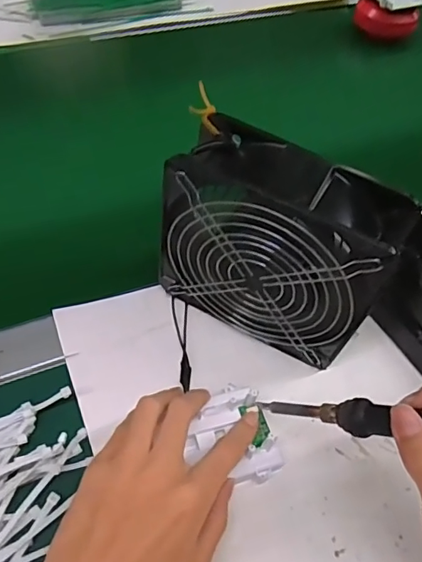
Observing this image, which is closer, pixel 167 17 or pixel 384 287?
pixel 384 287

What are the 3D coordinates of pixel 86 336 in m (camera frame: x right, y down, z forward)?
(-0.096, 0.043, 0.383)

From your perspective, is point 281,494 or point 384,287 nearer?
point 281,494

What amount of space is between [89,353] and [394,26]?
612 mm

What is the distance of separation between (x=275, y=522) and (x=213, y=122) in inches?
10.41

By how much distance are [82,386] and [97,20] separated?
52.6 centimetres

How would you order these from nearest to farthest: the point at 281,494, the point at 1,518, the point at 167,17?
the point at 1,518 < the point at 281,494 < the point at 167,17

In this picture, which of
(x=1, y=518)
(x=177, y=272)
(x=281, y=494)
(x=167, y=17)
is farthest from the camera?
(x=167, y=17)

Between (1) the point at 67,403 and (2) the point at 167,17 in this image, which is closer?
(1) the point at 67,403

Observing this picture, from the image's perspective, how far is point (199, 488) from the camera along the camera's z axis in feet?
0.901

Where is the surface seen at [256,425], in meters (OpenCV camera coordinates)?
(0.031, 0.099, 0.339)

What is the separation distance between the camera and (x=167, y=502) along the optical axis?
26.8 cm

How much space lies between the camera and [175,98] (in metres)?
0.760

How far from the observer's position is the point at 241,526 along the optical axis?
319 millimetres

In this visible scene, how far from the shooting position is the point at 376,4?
680mm

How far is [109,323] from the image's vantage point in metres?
0.392

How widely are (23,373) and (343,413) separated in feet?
0.752

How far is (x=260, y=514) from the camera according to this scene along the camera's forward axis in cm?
32.5

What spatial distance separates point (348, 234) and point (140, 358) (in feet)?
0.615

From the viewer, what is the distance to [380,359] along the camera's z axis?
403 millimetres

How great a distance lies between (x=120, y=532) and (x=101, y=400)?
11.5 cm

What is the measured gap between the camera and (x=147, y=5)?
0.689 meters

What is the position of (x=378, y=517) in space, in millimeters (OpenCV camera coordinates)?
(112, 158, 330)
